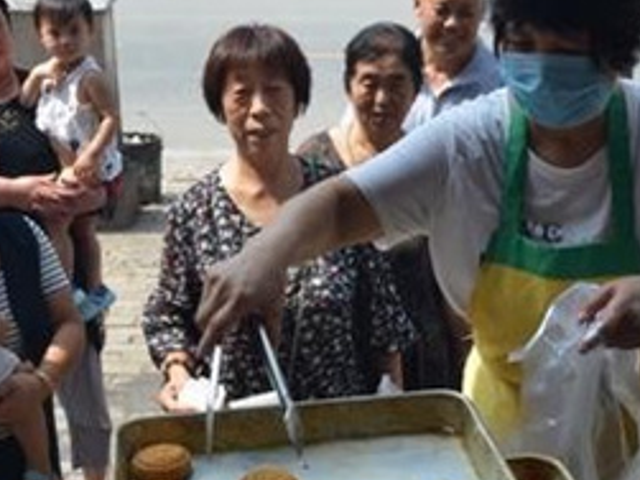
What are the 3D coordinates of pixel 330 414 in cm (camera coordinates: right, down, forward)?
(2, 28, 198)

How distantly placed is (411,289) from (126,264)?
3.93 m

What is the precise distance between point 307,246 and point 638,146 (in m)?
0.66

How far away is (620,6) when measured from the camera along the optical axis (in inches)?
86.0

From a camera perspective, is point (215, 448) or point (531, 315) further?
point (531, 315)

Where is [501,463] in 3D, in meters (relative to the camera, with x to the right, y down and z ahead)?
(0.26, 0.33, 1.77)

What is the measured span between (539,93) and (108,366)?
13.9ft

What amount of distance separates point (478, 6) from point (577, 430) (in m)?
2.16

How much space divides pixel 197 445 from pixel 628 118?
101cm

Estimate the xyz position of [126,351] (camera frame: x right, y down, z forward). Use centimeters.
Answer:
(-98, 57, 632)

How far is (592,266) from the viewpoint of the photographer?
2.32 meters

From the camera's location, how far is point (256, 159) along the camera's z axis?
317 centimetres

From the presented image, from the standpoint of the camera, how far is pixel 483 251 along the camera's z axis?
2.39m

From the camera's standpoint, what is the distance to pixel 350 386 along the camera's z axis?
3.00 m

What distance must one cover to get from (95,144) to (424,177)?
10.2 ft

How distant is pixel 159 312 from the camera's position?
313 cm

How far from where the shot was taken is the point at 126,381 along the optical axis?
5966 mm

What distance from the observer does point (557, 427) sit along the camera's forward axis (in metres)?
2.30

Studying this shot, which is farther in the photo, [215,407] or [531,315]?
[531,315]

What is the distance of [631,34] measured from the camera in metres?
2.22
